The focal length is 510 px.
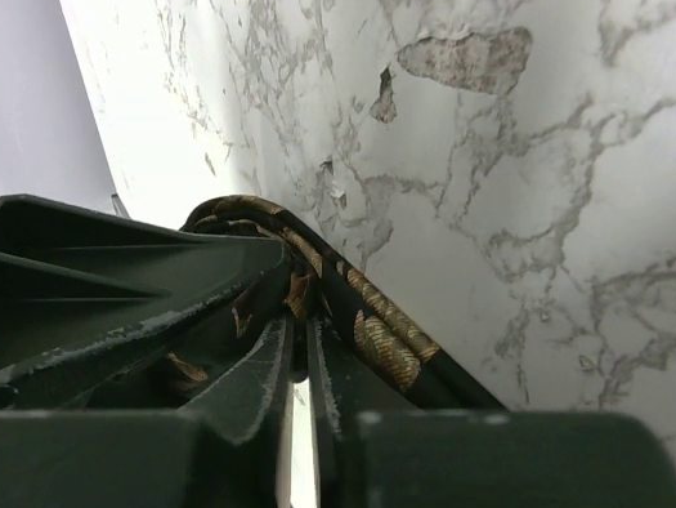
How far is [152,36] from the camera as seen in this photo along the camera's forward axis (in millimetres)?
215

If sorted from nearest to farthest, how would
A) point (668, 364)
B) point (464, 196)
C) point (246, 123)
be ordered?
point (668, 364)
point (464, 196)
point (246, 123)

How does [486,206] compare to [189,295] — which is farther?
[189,295]

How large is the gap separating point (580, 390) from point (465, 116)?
0.046 meters

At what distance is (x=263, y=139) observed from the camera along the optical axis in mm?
150

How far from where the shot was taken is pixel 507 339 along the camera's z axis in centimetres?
9.0

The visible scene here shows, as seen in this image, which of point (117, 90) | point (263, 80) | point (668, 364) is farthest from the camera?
point (117, 90)

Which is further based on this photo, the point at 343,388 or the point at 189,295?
the point at 189,295

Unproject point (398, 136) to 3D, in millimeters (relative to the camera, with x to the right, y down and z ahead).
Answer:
(11, -22, 96)

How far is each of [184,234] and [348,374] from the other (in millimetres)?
73

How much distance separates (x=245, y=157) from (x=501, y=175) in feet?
0.357

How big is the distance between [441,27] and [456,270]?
42 mm

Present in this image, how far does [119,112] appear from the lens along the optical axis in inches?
13.99

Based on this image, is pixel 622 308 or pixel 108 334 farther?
pixel 108 334

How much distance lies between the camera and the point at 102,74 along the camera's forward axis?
14.35 inches

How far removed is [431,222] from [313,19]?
50mm

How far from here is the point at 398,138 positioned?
96 millimetres

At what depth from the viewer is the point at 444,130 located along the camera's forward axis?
85 millimetres

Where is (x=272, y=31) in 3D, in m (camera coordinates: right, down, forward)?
(-0.016, -0.055, 0.122)

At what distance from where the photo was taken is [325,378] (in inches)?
3.73

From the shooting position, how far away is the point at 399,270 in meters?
0.112

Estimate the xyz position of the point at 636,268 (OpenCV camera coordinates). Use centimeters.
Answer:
(3.7, 0.2, 6.5)
